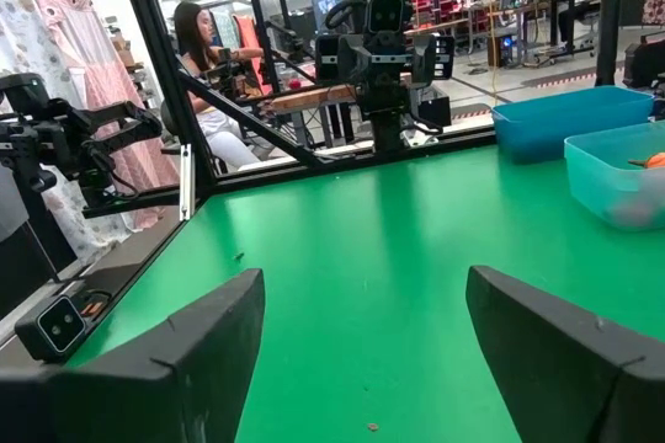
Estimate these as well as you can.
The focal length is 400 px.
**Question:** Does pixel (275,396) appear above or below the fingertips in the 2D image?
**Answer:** Pixel (275,396) appears below the fingertips in the 2D image.

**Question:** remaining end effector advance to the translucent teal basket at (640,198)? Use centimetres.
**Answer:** 26.2 cm or so.

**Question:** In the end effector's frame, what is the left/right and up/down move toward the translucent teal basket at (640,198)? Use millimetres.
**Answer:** You'd move 291 mm right and 56 mm down.

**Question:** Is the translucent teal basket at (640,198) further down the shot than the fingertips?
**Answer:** No.

